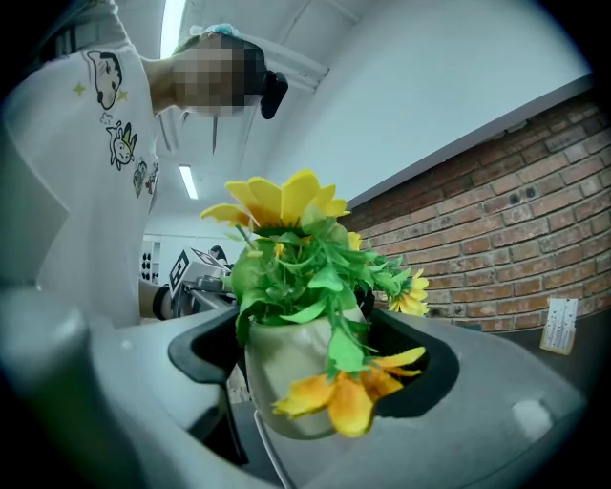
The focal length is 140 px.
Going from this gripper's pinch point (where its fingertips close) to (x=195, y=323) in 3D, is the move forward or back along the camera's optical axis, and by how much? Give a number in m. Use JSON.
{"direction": "back", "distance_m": 0.041}

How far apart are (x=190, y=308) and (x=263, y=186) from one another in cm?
18.3

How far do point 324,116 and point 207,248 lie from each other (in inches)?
153.50

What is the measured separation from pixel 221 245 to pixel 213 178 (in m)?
1.799

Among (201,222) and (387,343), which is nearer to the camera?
(387,343)

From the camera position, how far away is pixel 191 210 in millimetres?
3257

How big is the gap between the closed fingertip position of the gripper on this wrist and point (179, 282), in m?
0.173

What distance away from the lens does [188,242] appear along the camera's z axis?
3177 mm

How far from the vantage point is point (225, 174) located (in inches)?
102.09

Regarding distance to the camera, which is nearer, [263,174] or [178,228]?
[263,174]

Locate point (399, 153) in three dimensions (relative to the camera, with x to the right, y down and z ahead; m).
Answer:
(0.374, -0.353, 0.469)

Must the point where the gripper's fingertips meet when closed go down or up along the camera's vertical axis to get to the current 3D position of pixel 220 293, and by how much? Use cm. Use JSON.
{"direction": "down", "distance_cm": 2.4}

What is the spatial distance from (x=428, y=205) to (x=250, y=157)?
2691mm

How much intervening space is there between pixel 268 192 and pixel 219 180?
3.507 meters

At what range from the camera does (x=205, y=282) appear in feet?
0.580

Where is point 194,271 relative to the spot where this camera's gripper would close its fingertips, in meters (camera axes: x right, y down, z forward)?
(-0.150, -0.010, 0.064)

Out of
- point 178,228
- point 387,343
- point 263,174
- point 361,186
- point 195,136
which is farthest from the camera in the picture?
point 178,228

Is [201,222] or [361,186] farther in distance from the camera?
[201,222]

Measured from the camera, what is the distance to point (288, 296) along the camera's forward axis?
0.093m

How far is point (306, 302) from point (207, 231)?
4.312 meters

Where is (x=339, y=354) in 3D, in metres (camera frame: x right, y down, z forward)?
(0.018, 0.062, 0.066)

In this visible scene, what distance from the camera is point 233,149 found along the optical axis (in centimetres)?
204.2

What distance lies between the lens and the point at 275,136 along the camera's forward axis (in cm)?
190.0

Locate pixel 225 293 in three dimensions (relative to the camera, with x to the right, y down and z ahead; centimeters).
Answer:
(-12.5, 8.1, 20.0)

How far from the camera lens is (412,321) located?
7.0 cm

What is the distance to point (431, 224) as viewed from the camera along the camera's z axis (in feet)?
1.581

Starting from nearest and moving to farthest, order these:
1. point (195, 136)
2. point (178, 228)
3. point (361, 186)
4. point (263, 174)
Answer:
point (361, 186), point (195, 136), point (263, 174), point (178, 228)
